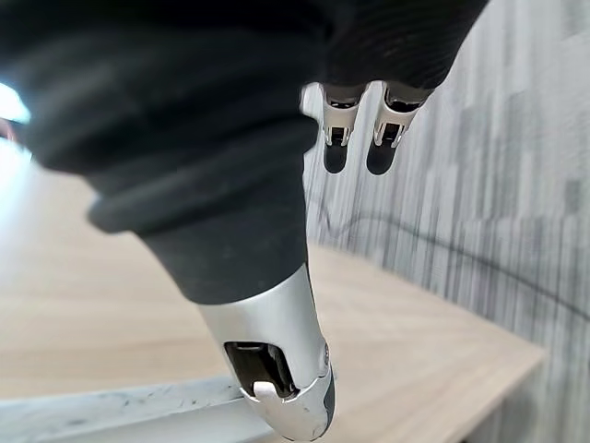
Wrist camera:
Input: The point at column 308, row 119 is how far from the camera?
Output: 6.0 cm.
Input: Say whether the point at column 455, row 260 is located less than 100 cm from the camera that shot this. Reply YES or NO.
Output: YES.
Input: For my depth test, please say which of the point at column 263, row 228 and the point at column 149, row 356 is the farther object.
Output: The point at column 149, row 356.
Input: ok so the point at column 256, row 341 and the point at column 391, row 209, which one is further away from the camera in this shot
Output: The point at column 391, row 209.
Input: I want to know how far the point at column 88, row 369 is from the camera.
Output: 10.4 cm.
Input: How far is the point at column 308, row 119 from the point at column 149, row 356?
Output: 10.8 cm.
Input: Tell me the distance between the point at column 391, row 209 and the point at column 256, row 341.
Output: 79.7 cm.
